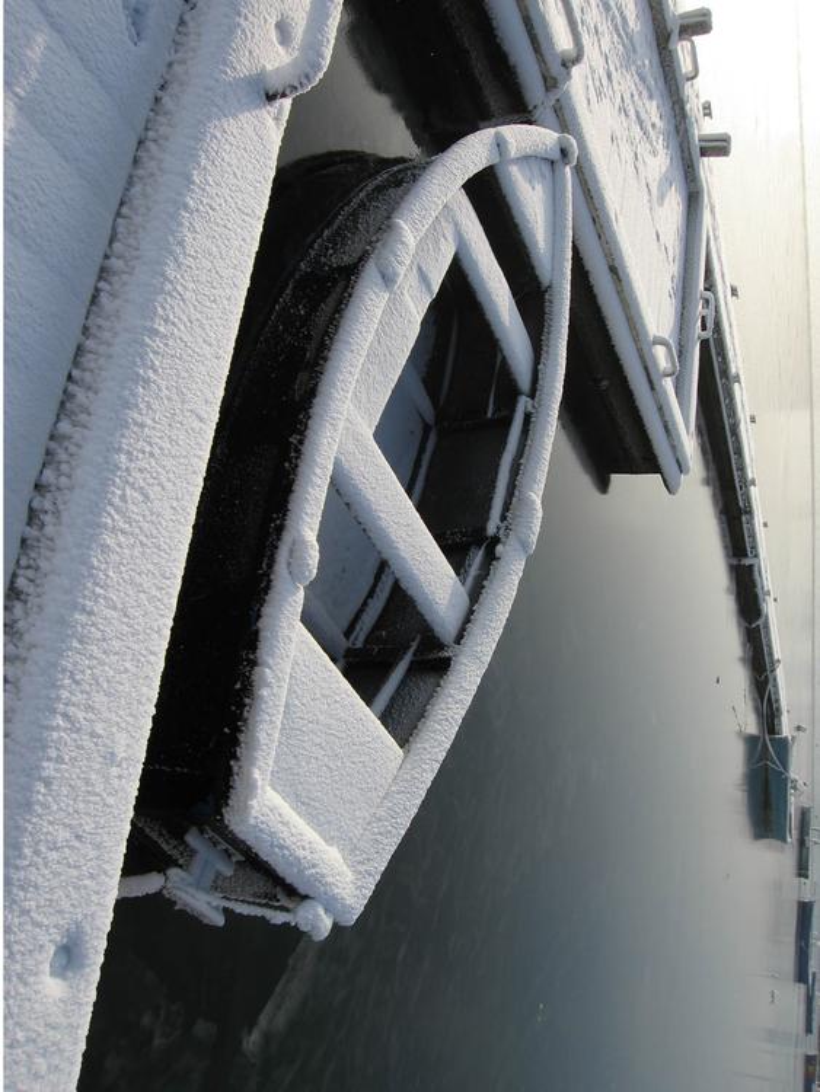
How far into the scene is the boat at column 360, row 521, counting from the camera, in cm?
about 409.4 centimetres
